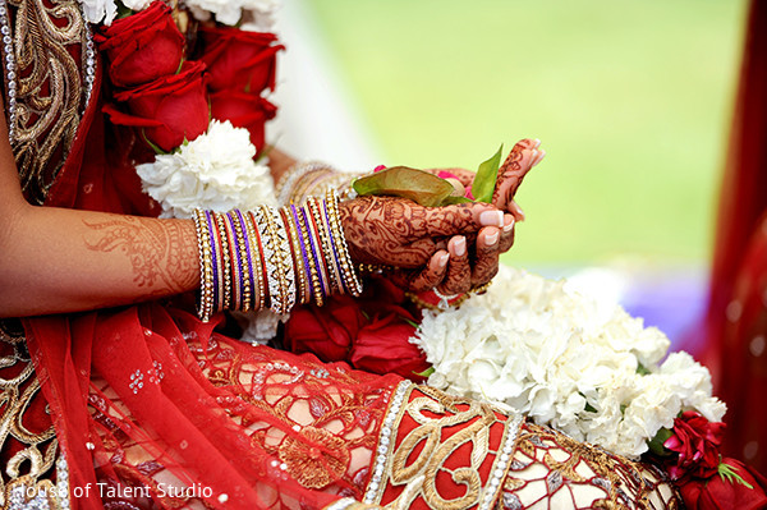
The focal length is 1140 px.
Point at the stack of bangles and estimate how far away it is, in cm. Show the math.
Location: (272, 257)
Edge pixels: (200, 266), (347, 248)
Size in the image = √((347 - 200)² + (266 - 248)²) = 148 px
Actual size ≈ 8.9 cm
Distance from the camera = focal length · actual size / size in the image = 1140 · 8.9 / 148 = 68.6 cm
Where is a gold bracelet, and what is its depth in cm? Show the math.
Location: (205, 266)
Edge pixels: (201, 210), (207, 321)
Size in the image = √((207 - 201)² + (321 - 210)²) = 111 px
Actual size ≈ 6.6 cm
Distance from the camera = focal length · actual size / size in the image = 1140 · 6.6 / 111 = 67.8 cm
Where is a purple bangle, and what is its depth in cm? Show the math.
Location: (214, 257)
Edge pixels: (210, 211), (216, 311)
Size in the image = √((216 - 210)² + (311 - 211)²) = 100 px
Actual size ≈ 6.0 cm
Distance from the camera = focal length · actual size / size in the image = 1140 · 6.0 / 100 = 68.4 cm
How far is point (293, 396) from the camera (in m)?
0.652
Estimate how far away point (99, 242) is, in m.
0.652
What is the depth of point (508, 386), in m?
0.681
